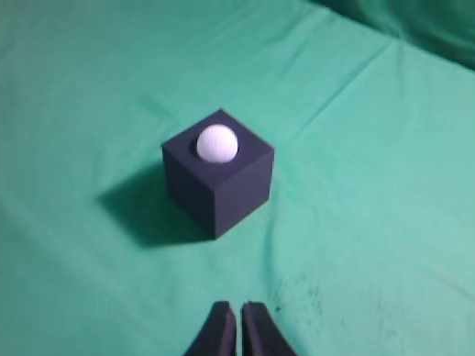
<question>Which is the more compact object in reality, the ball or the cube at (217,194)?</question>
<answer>The ball.</answer>
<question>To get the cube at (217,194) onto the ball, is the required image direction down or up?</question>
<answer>Up.</answer>
